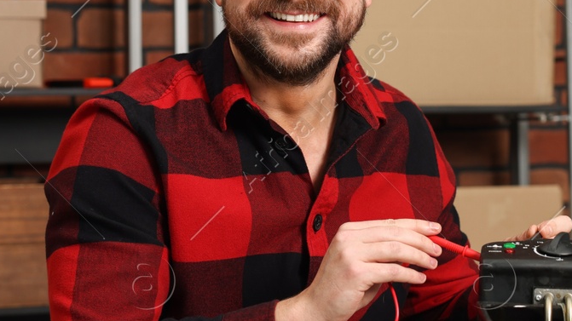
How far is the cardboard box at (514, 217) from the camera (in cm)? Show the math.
Edge pixels: (454, 205), (562, 202)
Physical size ~ 22.6 cm
Size in the image = sqrt((562 - 454)**2 + (205 - 202)**2) = 108 px
Focal length ~ 1360 px
Distance = focal length * physical size / size in the image = 1360 * 22.6 / 108 = 284.6 cm
